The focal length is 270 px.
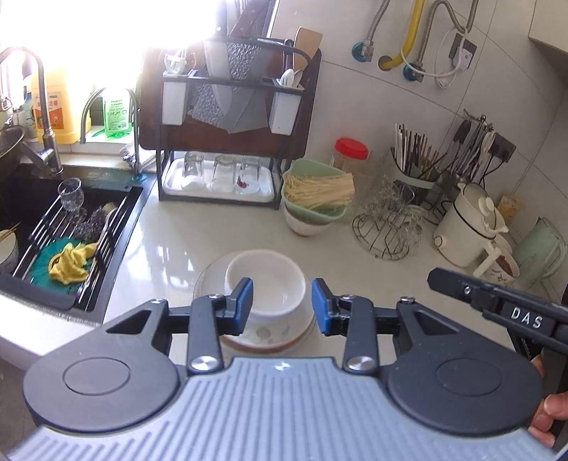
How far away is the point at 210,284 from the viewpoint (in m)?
0.400

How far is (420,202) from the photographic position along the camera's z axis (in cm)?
78.2

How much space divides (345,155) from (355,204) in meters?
0.129

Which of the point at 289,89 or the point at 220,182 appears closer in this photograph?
the point at 289,89

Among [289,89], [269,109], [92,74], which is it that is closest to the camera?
[289,89]

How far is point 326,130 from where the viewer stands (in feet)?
2.278

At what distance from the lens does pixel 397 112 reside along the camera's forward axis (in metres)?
0.672

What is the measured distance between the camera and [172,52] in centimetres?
39.7

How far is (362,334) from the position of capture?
7.3cm

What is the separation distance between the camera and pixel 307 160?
23.00 inches

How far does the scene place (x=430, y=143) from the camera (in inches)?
29.33

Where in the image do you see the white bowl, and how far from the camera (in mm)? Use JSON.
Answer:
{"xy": [266, 284], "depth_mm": 424}

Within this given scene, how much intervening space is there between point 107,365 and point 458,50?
87.4 centimetres

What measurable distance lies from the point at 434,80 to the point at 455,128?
199 millimetres

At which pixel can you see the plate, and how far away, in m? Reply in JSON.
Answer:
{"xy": [249, 340], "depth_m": 0.350}

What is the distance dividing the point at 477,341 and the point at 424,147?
0.736 meters

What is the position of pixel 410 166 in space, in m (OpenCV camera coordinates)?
(0.360, -0.159, 0.691)

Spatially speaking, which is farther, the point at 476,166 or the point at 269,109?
the point at 476,166

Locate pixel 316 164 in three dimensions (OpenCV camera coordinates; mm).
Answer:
(73, -130, 586)
